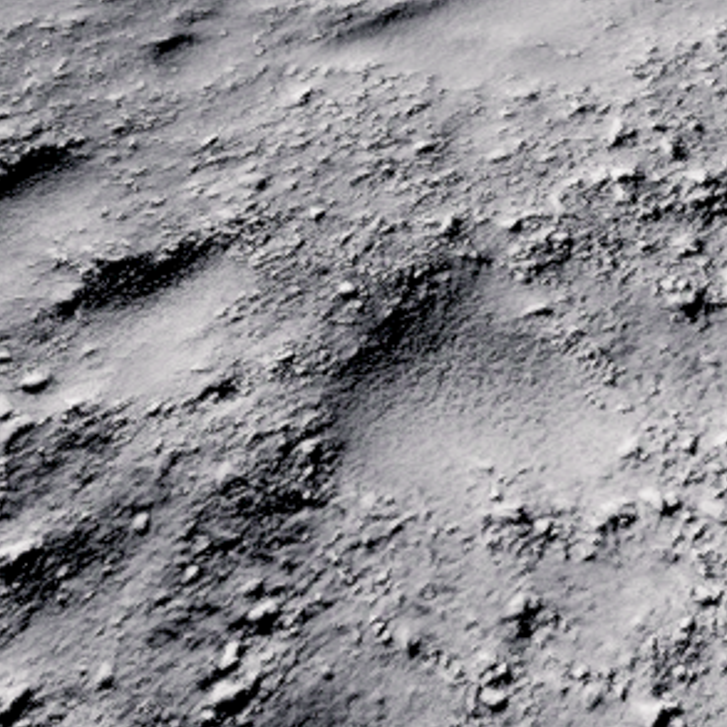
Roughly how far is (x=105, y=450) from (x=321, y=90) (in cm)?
229

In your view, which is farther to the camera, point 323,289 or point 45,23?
point 45,23

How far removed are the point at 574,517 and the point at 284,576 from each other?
834mm

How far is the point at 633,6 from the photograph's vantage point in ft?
13.7

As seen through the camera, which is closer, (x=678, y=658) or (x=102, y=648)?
(x=678, y=658)

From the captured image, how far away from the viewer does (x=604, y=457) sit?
2.49 metres

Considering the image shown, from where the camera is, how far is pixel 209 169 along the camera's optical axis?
12.2ft

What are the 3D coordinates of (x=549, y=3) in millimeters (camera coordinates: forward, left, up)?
(4330, -1079, 2081)

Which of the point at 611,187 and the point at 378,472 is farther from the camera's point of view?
the point at 611,187

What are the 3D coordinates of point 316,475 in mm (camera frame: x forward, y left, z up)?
(2571, 151, -325)

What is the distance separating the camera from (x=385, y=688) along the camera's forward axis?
216cm

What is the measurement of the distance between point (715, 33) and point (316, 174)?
7.26 ft

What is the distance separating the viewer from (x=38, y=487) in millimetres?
2664

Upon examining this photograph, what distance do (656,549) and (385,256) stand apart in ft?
4.75

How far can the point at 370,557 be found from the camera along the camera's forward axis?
7.82ft

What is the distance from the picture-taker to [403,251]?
319 cm

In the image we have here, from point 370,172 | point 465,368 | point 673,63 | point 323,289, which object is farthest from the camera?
point 673,63

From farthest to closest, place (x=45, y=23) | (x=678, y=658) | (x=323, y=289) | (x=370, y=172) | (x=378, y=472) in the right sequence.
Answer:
(x=45, y=23) > (x=370, y=172) > (x=323, y=289) > (x=378, y=472) > (x=678, y=658)

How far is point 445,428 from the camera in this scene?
263 cm

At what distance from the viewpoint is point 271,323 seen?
9.89 feet

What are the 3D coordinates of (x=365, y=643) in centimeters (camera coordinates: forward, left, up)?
(223, 0, -70)

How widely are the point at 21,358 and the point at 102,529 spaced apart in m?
0.87

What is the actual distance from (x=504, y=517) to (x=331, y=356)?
2.74ft
